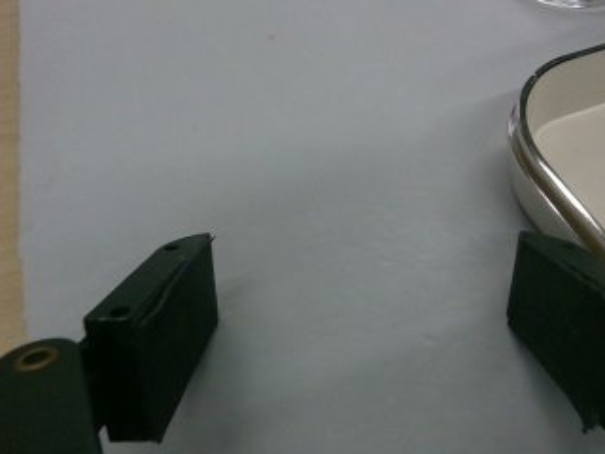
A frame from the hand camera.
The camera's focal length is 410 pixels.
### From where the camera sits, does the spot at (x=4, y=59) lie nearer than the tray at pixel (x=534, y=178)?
no

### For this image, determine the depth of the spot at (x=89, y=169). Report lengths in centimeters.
About 14 cm.

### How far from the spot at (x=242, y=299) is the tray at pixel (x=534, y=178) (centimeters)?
That's roughly 8 cm.

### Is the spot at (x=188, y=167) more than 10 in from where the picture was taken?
no

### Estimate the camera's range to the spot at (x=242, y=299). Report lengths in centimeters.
Close to 12 cm.

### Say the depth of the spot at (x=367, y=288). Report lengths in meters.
Estimated at 0.12 m.

